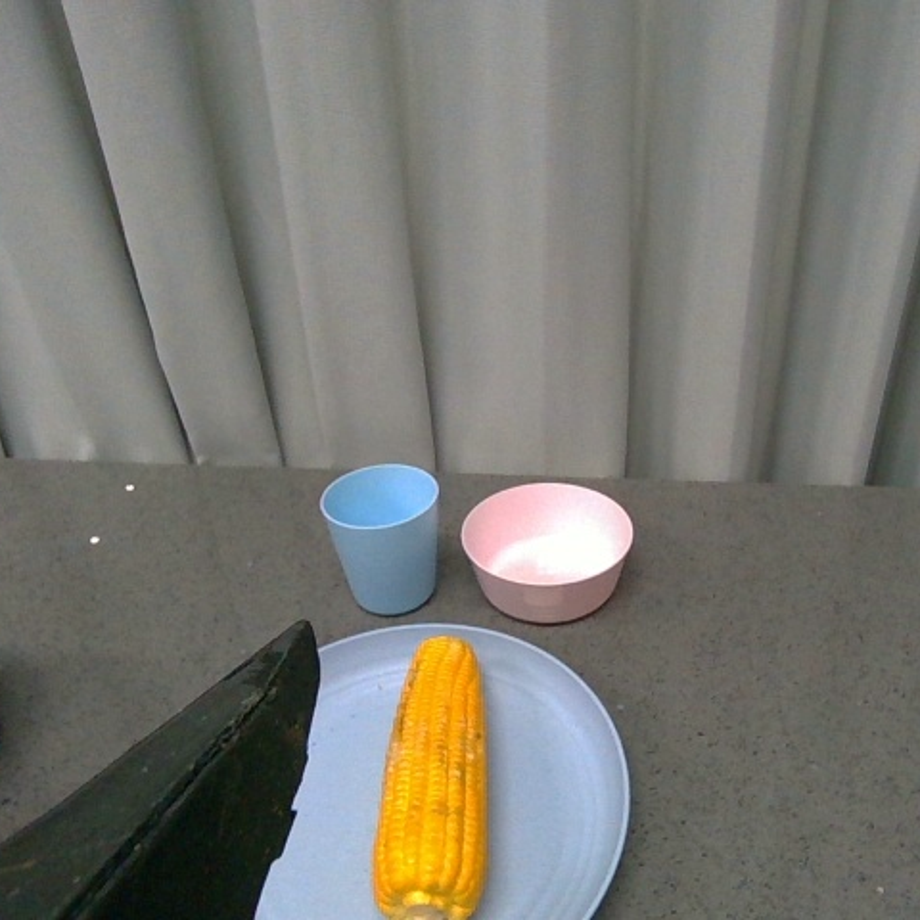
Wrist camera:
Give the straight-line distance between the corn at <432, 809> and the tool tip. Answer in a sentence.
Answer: Measured at the fingertips, my distance to the corn at <432, 809> is 0.281 m.
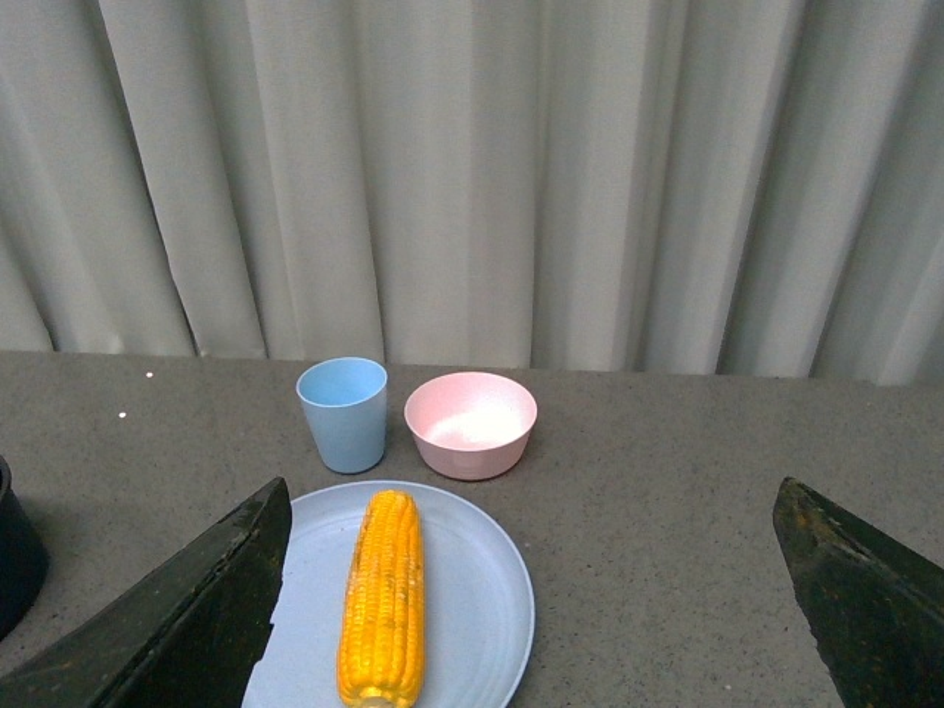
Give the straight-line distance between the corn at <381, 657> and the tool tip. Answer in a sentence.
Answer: Measured at the fingertips, my distance to the corn at <381, 657> is 0.271 m.
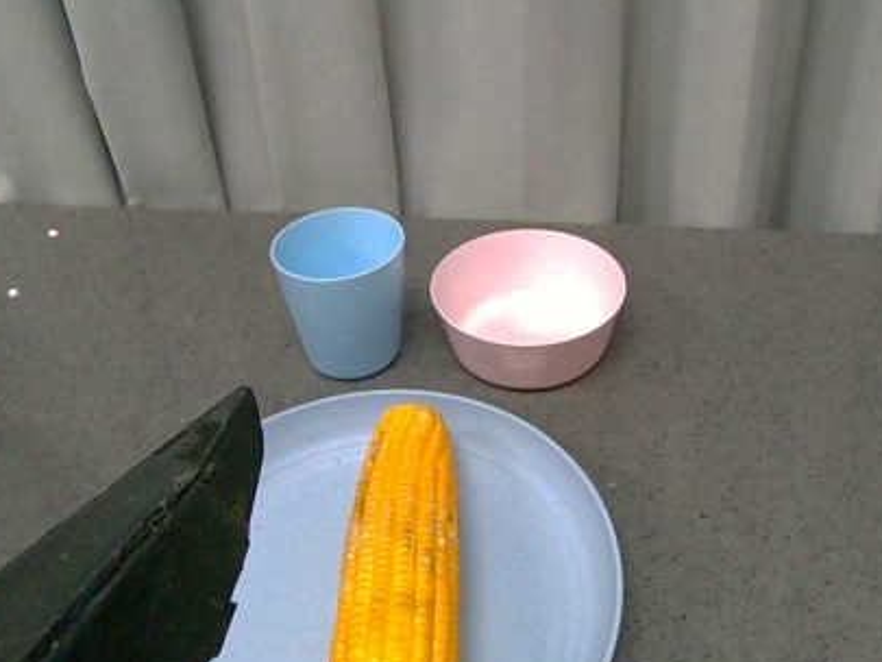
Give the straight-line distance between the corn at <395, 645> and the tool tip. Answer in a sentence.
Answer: Measured at the fingertips, my distance to the corn at <395, 645> is 0.271 m.
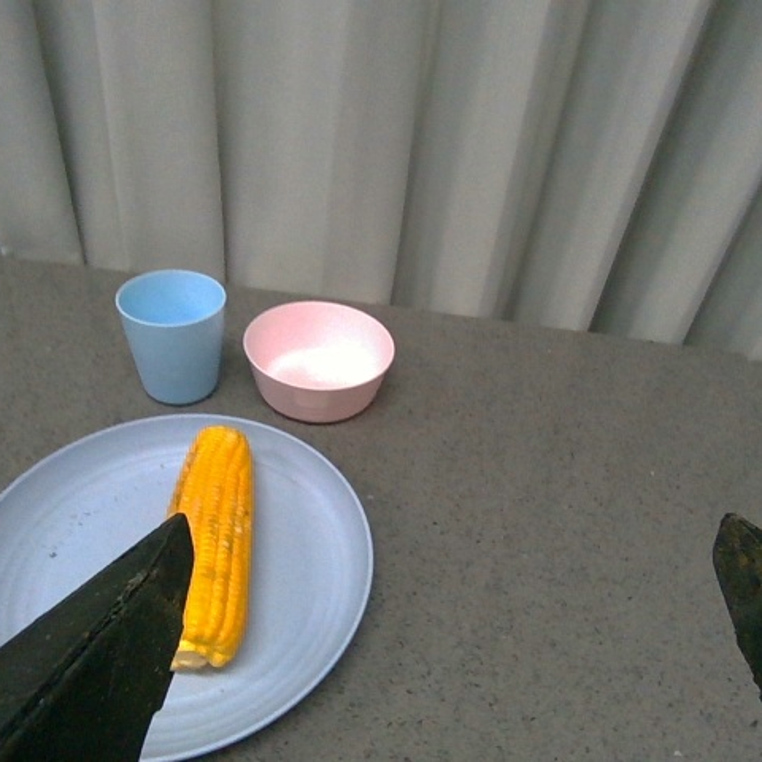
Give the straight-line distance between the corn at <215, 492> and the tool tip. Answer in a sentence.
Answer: Measured at the fingertips, my distance to the corn at <215, 492> is 0.289 m.
